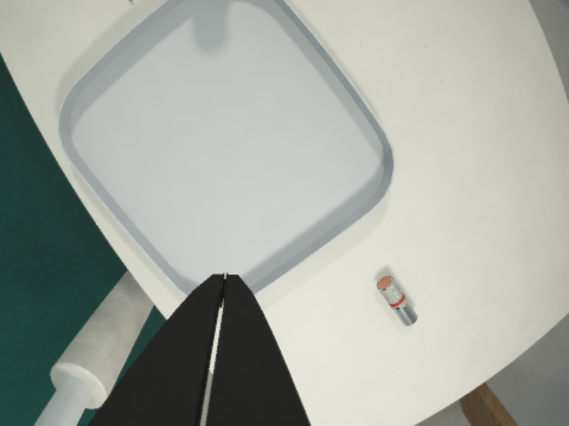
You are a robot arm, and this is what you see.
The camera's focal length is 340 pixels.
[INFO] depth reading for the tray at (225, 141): 0.31 meters
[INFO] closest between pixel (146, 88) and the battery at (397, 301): pixel (146, 88)
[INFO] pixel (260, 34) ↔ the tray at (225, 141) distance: 0.11 meters
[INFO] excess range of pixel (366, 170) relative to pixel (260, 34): 0.04 meters
